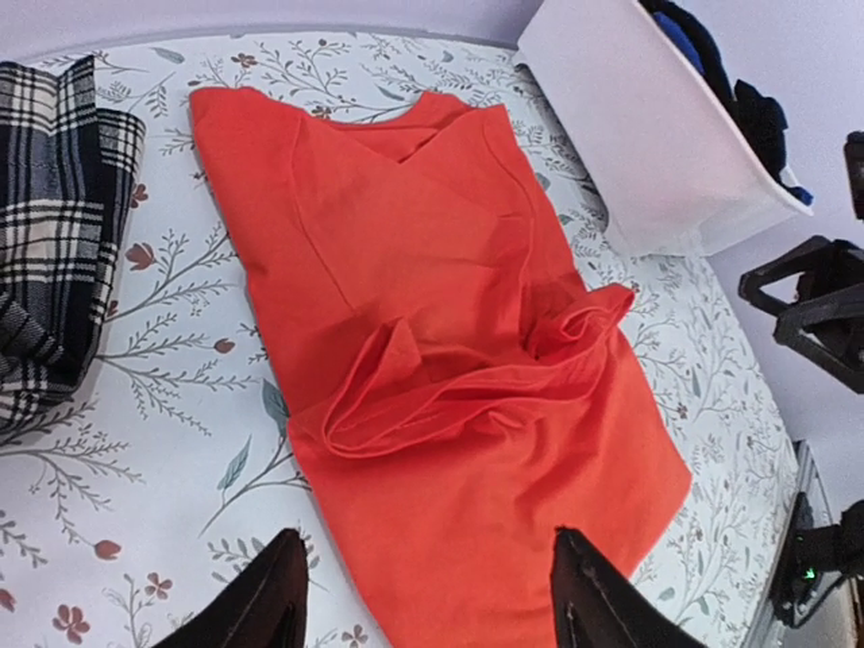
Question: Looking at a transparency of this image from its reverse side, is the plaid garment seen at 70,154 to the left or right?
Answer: right

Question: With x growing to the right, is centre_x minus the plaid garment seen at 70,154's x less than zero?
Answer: no

